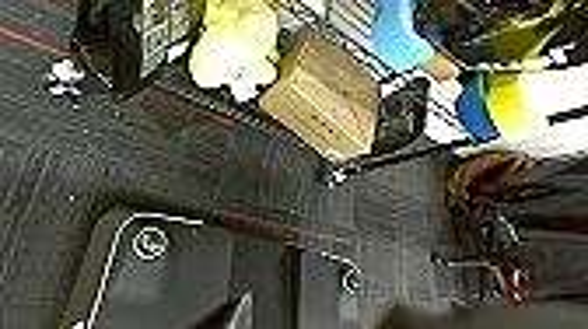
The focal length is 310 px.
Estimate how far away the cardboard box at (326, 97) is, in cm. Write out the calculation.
True size ≈ 32.5 cm
Edges: (282, 62), (373, 134)
Size in the image = sqrt((373 - 282)^2 + (134 - 62)^2) = 116 px
Distance = focal length * true size / size in the image = 310 * 32.5 / 116 = 86.9 cm
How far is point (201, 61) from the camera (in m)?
0.691
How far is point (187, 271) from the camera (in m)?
0.587
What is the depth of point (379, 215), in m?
1.368
